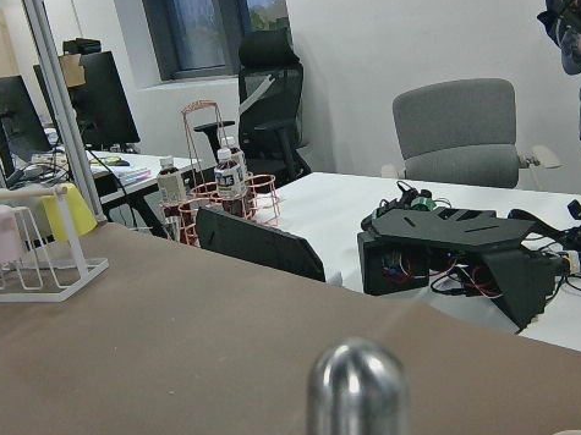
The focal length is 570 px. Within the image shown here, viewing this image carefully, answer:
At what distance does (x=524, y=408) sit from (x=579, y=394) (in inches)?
2.12

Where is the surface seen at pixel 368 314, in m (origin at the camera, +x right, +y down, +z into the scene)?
(0.099, 0.123, 0.721)

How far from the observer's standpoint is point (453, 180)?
2.102 meters

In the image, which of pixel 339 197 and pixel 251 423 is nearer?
pixel 251 423

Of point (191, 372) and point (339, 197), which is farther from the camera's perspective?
point (339, 197)

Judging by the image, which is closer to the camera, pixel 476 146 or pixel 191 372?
pixel 191 372

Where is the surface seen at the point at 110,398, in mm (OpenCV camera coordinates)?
(-204, 206, 659)

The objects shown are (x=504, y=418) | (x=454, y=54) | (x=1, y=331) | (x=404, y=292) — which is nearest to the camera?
(x=504, y=418)

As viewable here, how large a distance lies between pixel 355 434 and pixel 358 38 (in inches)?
116.75

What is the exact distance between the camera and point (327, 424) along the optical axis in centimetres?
11.6

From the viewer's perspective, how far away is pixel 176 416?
608 mm

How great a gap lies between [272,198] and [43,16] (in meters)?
0.694

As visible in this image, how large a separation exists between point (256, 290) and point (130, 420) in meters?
0.278

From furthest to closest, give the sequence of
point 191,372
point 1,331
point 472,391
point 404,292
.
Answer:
point 404,292 > point 1,331 > point 191,372 > point 472,391

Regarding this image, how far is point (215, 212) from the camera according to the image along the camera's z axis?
108.3 cm

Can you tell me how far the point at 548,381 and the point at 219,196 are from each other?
890mm

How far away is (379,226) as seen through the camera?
0.927m

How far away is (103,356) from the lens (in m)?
0.749

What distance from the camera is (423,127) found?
7.002 feet

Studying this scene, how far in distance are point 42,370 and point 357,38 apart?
2523mm

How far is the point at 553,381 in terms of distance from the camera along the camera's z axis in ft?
1.786

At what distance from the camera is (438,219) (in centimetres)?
91.6

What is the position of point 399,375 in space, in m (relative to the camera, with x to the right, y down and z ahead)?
(0.023, 0.033, 0.121)
